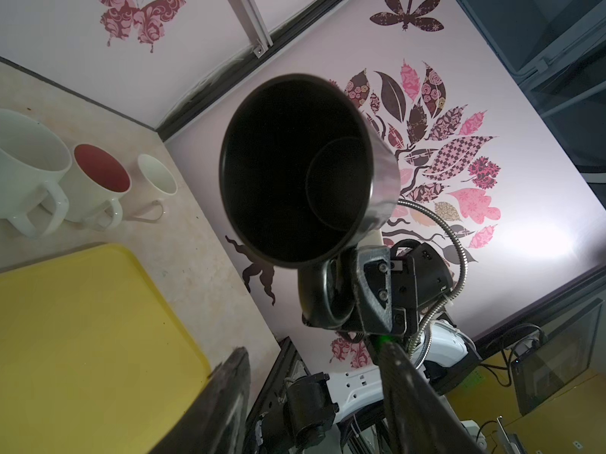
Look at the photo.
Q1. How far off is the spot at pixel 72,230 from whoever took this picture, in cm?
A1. Looks like 38.2 cm.

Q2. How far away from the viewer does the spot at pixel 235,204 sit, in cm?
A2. The spot at pixel 235,204 sits about 13.6 cm away.

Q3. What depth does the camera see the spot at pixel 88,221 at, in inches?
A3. It's about 15.8 in away.

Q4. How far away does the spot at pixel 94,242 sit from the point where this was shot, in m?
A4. Looks like 0.404 m.

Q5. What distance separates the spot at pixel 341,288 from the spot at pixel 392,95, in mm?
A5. Looks like 747 mm.

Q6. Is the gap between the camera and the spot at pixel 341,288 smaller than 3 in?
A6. no

